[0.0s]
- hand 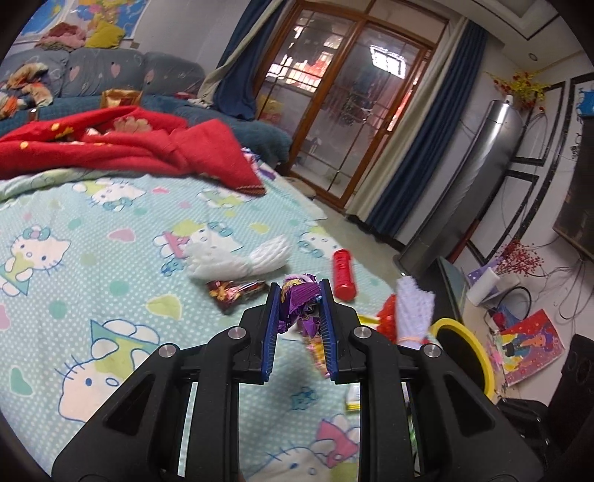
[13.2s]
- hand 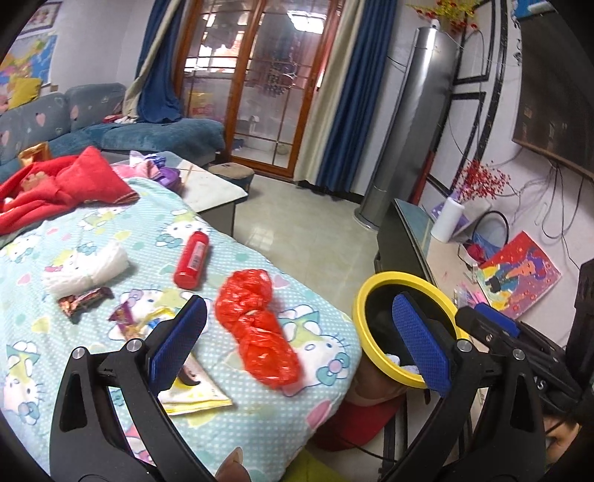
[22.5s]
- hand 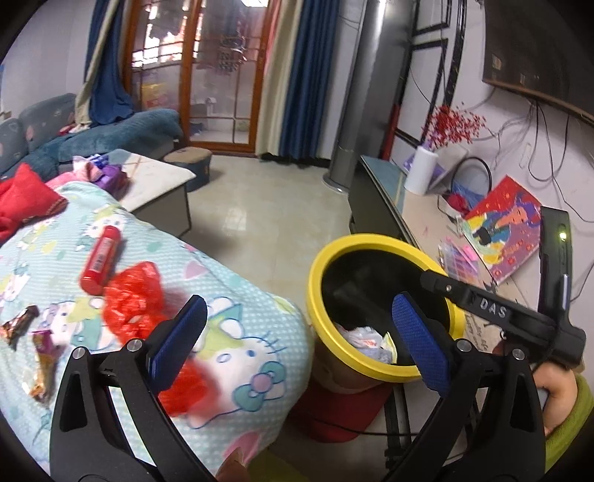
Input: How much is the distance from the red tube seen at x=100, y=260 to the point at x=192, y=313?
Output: 0.6ft
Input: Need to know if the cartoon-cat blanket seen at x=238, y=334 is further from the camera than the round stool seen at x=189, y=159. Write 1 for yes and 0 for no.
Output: 0
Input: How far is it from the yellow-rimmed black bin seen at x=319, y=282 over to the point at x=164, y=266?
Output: 0.7ft
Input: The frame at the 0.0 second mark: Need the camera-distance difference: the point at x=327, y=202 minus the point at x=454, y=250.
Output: 2.4ft
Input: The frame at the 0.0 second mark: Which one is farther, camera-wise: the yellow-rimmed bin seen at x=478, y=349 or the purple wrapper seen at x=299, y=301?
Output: the yellow-rimmed bin
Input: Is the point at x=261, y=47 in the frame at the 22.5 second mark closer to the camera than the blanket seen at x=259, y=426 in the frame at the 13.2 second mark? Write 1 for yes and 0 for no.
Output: 0
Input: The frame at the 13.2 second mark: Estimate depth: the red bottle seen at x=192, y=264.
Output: 0.9ft
